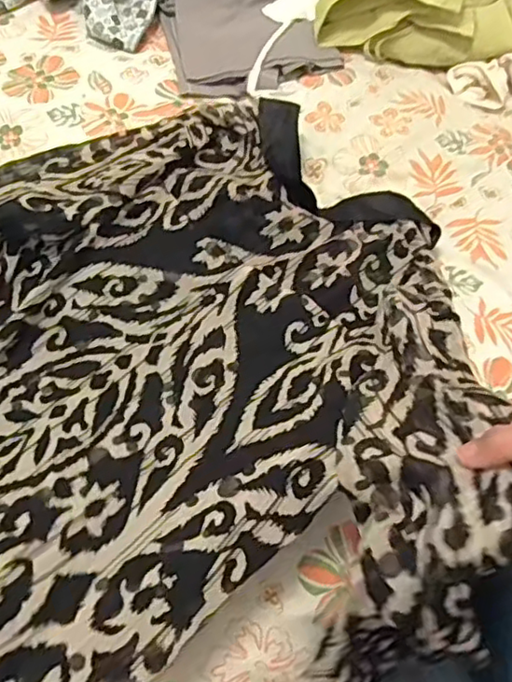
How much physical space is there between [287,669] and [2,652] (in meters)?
0.212

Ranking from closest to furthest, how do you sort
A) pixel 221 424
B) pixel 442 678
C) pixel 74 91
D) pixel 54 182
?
1. pixel 221 424
2. pixel 442 678
3. pixel 54 182
4. pixel 74 91

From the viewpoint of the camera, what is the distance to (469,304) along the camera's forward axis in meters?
0.608

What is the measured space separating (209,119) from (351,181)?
17.1cm

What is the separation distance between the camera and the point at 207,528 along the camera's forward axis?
431 millimetres

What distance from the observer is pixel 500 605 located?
574 millimetres

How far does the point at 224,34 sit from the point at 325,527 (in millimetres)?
605

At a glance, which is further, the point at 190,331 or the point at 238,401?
the point at 190,331

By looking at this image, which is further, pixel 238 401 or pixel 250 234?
pixel 250 234

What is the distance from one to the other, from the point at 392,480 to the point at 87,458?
0.228m

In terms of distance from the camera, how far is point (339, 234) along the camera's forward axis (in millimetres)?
614

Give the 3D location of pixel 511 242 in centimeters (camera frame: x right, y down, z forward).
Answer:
(26.6, -10.4, 65.4)

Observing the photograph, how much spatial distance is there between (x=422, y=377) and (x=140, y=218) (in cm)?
32.5

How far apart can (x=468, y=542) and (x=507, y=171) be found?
46.3cm

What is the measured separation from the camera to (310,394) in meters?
0.493

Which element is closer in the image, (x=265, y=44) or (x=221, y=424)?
(x=221, y=424)

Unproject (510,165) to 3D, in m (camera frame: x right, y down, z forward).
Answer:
(0.285, -0.197, 0.696)

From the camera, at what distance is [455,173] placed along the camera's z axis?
0.696 m

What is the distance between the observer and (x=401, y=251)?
1.987ft

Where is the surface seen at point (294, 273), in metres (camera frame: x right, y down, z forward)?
(0.036, -0.064, 0.591)

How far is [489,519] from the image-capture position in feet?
1.271

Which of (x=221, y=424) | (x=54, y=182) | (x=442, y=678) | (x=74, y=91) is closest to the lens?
(x=221, y=424)

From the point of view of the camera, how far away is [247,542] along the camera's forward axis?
1.396ft
